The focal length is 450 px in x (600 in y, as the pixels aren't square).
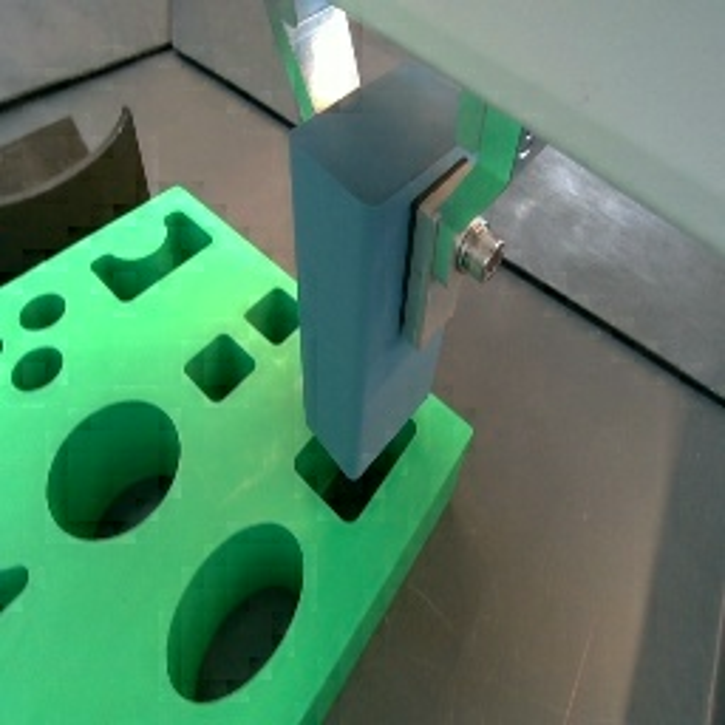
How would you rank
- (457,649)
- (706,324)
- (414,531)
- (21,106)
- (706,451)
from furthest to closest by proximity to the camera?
1. (21,106)
2. (706,324)
3. (706,451)
4. (457,649)
5. (414,531)

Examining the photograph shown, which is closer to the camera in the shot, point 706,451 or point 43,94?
point 706,451

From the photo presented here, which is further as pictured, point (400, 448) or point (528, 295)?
point (528, 295)

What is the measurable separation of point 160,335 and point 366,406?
128 mm

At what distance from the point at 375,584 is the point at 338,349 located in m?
0.072

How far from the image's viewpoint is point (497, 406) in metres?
0.285

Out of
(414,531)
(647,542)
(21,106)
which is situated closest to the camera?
(414,531)

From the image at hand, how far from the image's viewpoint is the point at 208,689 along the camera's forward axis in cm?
18.8

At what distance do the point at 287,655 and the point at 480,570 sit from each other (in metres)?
0.115

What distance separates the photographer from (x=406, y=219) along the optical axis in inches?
4.96

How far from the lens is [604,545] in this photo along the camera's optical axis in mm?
240

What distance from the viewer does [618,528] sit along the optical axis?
0.245 meters

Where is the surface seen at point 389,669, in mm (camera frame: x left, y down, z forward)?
(-16, 104, 200)

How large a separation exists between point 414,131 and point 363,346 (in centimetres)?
5.1

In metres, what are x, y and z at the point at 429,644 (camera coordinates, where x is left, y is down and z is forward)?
(-0.035, 0.098, 0.208)

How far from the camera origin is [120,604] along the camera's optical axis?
16.0 centimetres

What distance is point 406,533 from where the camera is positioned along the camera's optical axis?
0.599 ft

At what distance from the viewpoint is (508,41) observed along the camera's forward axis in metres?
0.069

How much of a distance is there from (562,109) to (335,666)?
149 millimetres

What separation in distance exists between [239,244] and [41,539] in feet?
0.509

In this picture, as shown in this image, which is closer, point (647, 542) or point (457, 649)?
point (457, 649)

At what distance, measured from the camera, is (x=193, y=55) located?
0.510 metres

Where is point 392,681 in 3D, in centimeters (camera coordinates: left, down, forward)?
(-1.7, 10.7, 19.8)
